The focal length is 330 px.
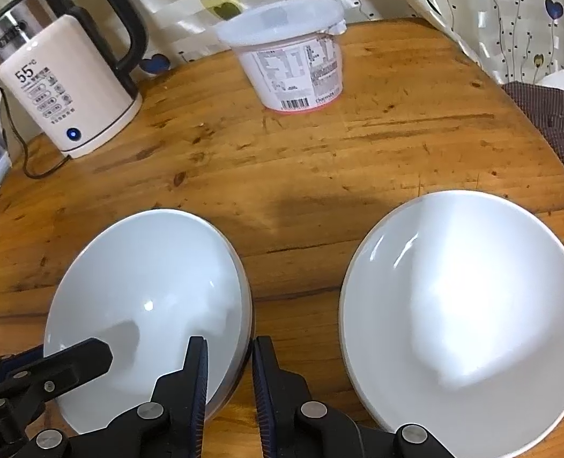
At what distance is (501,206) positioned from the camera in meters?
0.127

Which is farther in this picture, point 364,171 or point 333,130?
point 333,130

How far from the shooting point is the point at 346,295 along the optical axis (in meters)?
0.120

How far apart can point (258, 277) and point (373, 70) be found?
0.868ft

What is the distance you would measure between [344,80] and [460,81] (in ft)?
0.421

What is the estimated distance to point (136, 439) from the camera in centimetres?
5.8

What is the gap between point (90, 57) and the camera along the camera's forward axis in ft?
1.030

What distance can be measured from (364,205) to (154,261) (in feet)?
0.460

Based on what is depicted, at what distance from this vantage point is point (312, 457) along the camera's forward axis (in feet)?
0.211

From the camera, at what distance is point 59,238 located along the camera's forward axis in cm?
28.6

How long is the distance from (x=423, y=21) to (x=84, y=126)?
506mm

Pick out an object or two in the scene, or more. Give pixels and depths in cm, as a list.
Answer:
- round wooden table [333, 175]: 24.3 cm

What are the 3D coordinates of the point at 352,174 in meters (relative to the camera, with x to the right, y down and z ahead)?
(0.053, -0.041, 0.240)

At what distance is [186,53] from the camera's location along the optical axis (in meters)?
0.456

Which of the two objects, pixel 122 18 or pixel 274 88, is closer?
pixel 274 88

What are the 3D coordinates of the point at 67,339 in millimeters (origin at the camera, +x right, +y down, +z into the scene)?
(-112, 58, 140)

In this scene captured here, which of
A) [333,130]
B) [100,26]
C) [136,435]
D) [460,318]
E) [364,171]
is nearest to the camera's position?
[136,435]

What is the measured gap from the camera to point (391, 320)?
125mm
